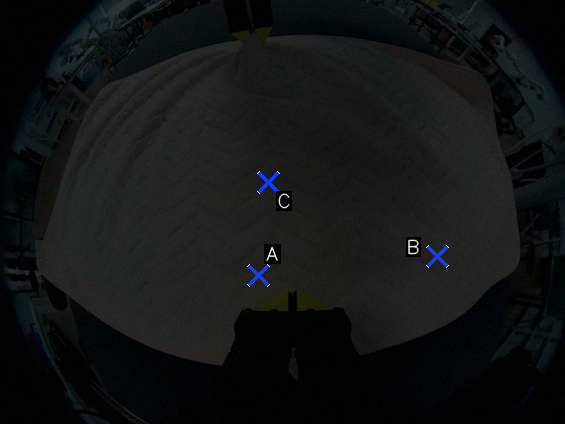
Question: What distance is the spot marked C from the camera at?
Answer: Depth: 11.5 centimeters.

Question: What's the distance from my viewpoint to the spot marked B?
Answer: Depth: 11.3 centimeters.

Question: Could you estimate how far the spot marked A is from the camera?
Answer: The depth is 10.8 centimeters.

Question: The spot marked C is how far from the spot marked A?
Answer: Looks like 5.8 centimeters.

